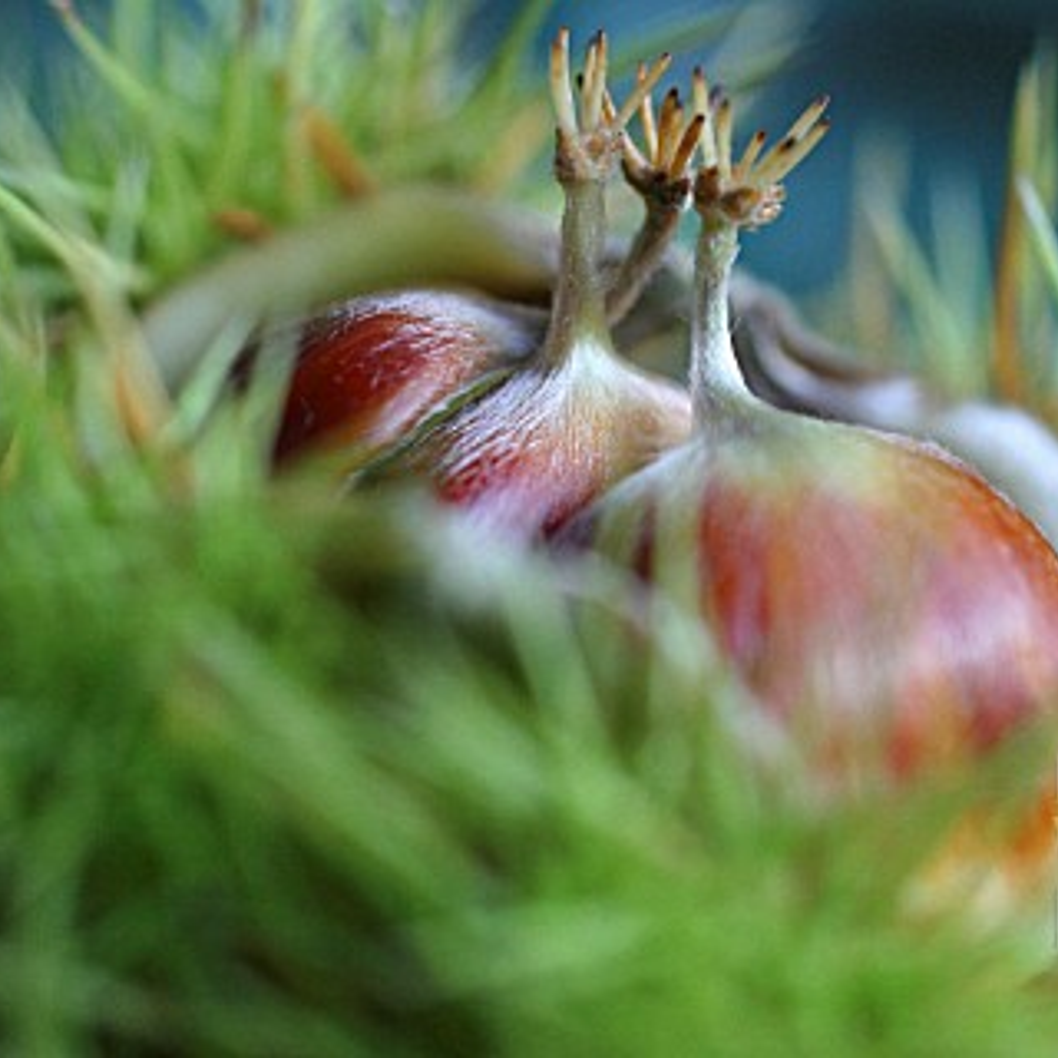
In this image, the depth of the shiny red-brown nut at <395, 365> is roughly fourteen centimetres.
The range from the camera to the chestnut stem at <715, 328> is thirteen centimetres.
